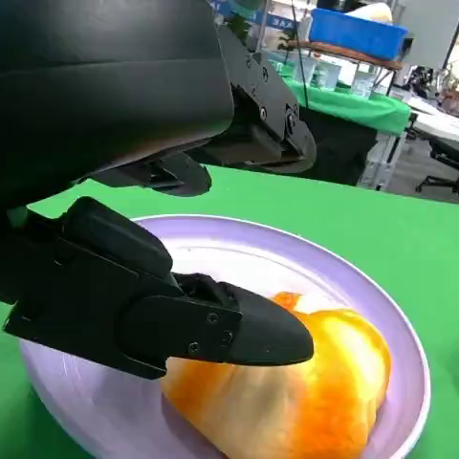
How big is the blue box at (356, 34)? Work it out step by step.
Actual size ~ 23.2 cm
Edge pixels: (311, 24), (401, 45)
Size in pixels = sqrt((401 - 311)**2 + (45 - 24)**2) = 92 px
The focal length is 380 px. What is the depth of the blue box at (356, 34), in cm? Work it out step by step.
Distance from the camera = focal length * actual size / size in pixels = 380 * 23.2 / 92 = 95.8 cm
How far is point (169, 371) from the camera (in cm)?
15.1
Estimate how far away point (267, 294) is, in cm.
24.6
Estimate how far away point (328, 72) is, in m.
0.903
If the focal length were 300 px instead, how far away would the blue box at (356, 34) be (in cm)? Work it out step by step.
Distance from the camera = focal length * actual size / size in pixels = 300 * 23.2 / 92 = 75.7 cm
